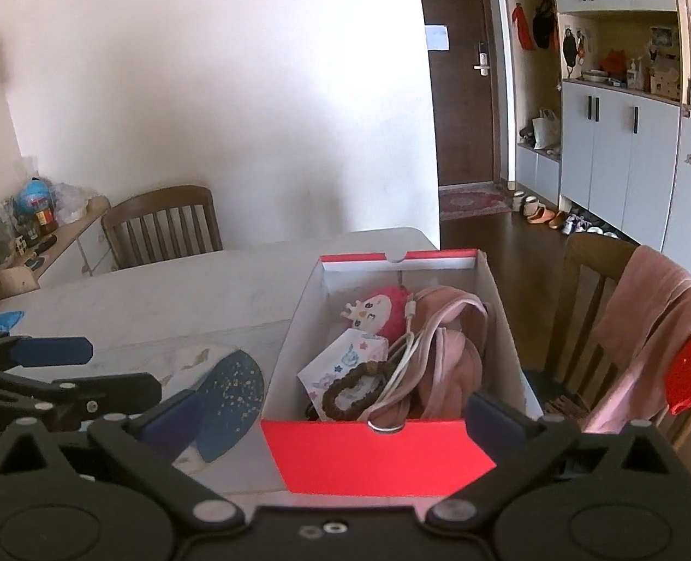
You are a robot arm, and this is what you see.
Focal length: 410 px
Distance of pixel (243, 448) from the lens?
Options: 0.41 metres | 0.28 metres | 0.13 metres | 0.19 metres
0.41 metres
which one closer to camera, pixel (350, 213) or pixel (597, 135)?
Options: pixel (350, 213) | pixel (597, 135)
pixel (350, 213)
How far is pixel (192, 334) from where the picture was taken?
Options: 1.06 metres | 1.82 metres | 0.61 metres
0.61 metres
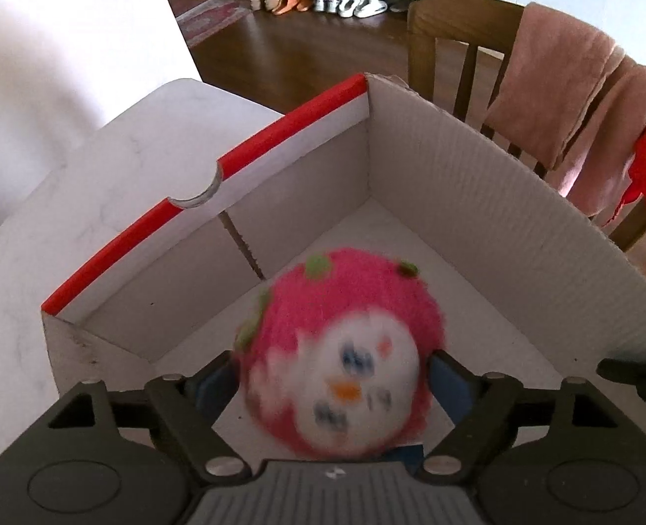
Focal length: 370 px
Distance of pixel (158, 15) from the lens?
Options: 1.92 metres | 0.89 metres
0.89 metres
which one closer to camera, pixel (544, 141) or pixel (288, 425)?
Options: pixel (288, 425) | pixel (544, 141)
pixel (288, 425)
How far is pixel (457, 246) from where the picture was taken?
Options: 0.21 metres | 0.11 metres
0.21 metres
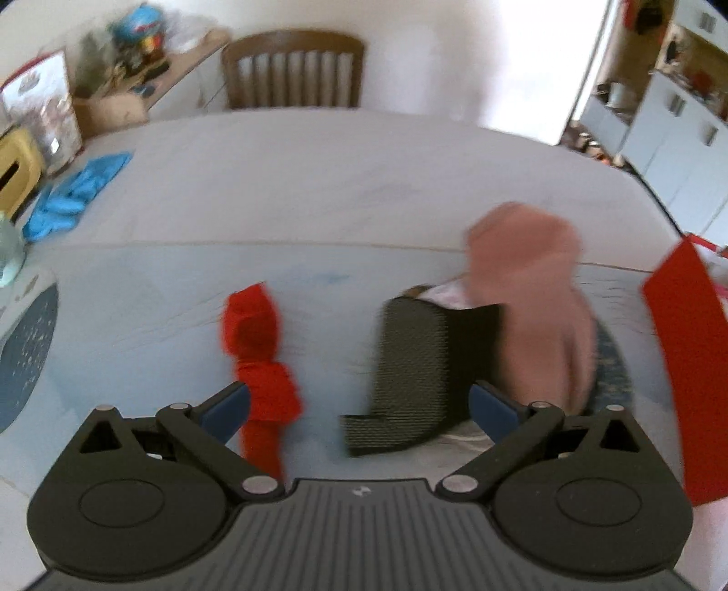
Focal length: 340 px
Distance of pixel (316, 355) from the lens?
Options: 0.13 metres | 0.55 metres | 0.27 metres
0.27 metres
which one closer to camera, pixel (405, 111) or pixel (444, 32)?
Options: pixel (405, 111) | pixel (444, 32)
pixel (444, 32)
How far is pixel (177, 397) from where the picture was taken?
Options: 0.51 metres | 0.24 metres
0.24 metres
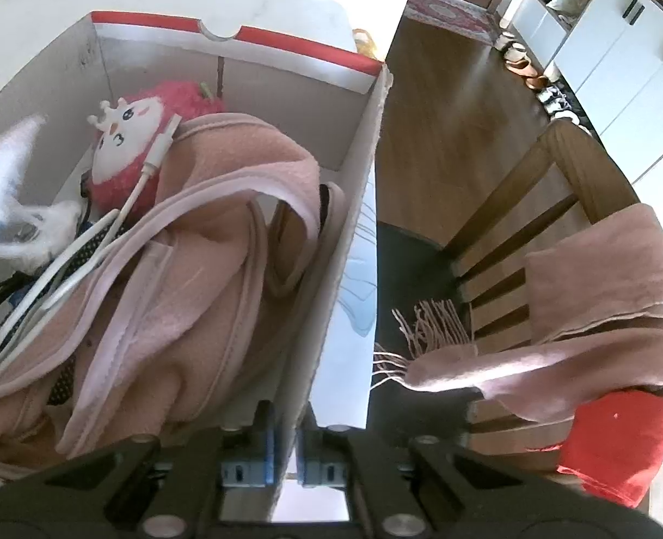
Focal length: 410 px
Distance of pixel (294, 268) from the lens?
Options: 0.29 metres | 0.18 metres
0.18 metres
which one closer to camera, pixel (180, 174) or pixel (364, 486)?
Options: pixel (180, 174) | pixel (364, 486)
pixel (364, 486)
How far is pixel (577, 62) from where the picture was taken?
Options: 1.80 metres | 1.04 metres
1.80 metres
